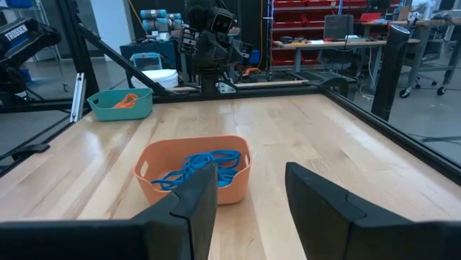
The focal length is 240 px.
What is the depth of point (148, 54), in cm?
303.7
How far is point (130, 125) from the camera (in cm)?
58.6
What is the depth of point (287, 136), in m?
0.495
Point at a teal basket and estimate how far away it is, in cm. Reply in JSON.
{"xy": [104, 100], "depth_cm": 66.0}
